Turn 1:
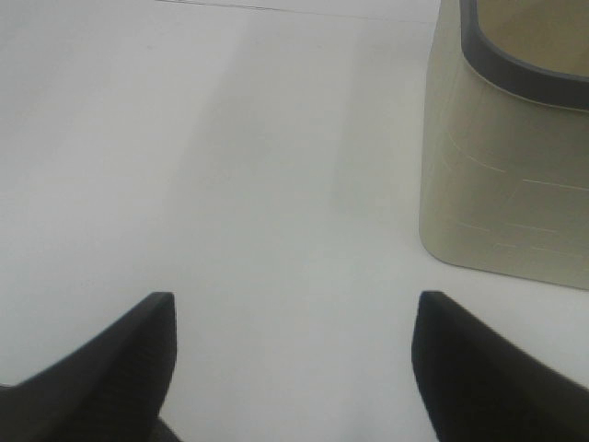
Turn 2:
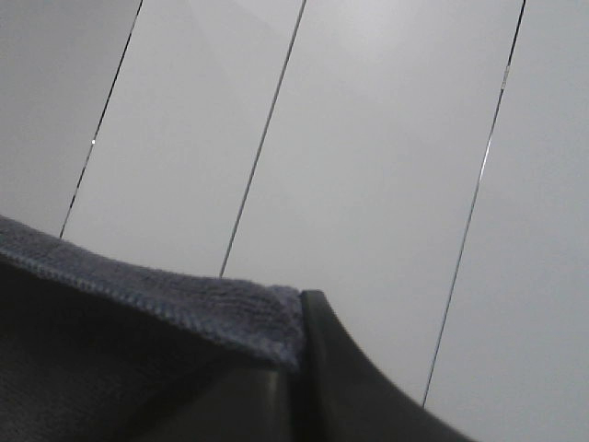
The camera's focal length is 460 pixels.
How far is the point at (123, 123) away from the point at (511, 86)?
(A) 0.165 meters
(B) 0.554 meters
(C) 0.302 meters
B
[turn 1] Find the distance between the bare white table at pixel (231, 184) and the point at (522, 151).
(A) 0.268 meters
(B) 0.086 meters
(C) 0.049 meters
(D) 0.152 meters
A
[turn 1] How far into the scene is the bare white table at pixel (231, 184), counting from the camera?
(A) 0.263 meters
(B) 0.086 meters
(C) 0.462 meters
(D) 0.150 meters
C
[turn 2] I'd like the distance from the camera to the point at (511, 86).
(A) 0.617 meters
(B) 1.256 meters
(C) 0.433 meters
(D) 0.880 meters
A
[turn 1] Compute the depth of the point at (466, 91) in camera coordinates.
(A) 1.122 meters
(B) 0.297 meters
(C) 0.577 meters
B
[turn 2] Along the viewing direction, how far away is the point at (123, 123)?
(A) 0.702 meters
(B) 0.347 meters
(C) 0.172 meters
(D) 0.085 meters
A
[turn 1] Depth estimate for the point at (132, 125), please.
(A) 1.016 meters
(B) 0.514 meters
B
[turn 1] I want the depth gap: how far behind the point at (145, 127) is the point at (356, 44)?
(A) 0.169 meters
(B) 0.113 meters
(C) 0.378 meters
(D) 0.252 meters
B
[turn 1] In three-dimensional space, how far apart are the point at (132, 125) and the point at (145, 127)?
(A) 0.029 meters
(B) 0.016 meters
B
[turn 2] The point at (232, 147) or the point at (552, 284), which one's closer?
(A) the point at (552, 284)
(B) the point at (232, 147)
A
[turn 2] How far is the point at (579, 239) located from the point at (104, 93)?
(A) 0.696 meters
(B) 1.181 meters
A
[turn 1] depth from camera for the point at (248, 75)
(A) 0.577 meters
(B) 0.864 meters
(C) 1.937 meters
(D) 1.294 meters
A
